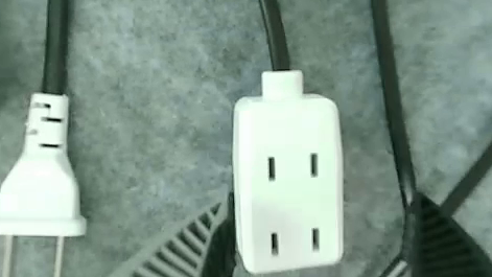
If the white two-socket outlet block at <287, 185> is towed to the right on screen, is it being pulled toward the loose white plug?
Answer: no
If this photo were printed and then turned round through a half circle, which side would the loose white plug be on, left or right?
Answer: right
